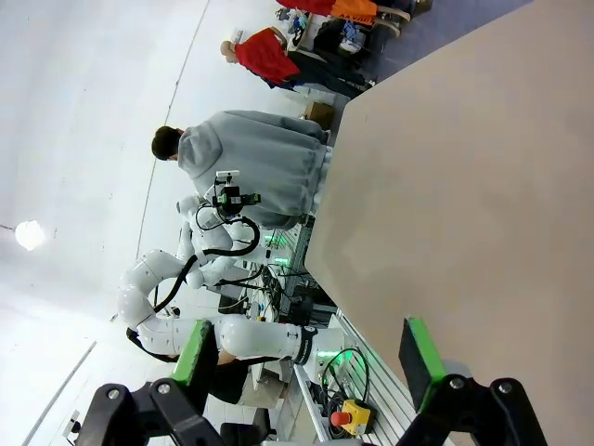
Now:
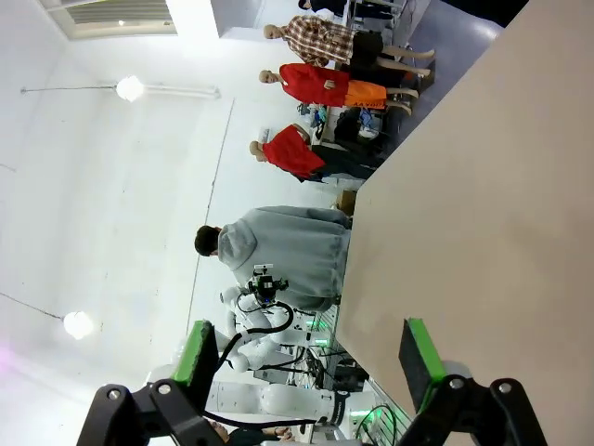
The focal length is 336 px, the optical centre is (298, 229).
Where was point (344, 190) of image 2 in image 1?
[315, 101]
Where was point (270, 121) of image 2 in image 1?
[245, 22]
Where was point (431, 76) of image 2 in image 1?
[427, 3]
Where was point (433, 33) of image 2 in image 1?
out of view
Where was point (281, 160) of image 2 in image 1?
[253, 63]
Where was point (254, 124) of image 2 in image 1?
[228, 24]
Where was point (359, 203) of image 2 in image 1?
[347, 119]
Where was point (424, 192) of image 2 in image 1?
[454, 124]
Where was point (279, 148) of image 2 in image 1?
[253, 50]
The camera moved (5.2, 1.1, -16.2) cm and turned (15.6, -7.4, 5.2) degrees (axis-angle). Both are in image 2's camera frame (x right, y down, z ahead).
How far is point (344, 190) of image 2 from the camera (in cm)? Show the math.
Same point in image 1: (315, 101)
Lens distortion: too large to triangulate
Depth ≈ 476.8 cm
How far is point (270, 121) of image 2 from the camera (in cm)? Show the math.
Same point in image 1: (245, 22)
Lens distortion: too large to triangulate
Depth ≈ 480.9 cm
